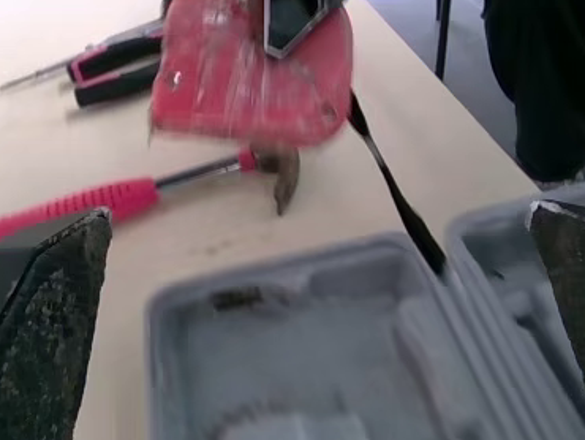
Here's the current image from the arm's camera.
Between the surface at (x=331, y=60) and the hammer at pixel (x=139, y=195), the lens is nearest to the surface at (x=331, y=60).
In camera coordinates, the surface at (x=54, y=382) has a depth of 7.6 cm.
Of the surface at (x=544, y=94) and the surface at (x=234, y=222), the one farther from the camera is the surface at (x=544, y=94).
From the camera's viewpoint, the farther of the surface at (x=317, y=170) and the surface at (x=247, y=125) is the surface at (x=317, y=170).
The hammer at pixel (x=139, y=195) and the surface at (x=331, y=60) sit about 15.4 cm from each other.
The picture puts the surface at (x=266, y=230) at a depth of 28.8 cm.
Straight-line distance, the surface at (x=234, y=222) to the surface at (x=317, y=170): 4.9 cm.
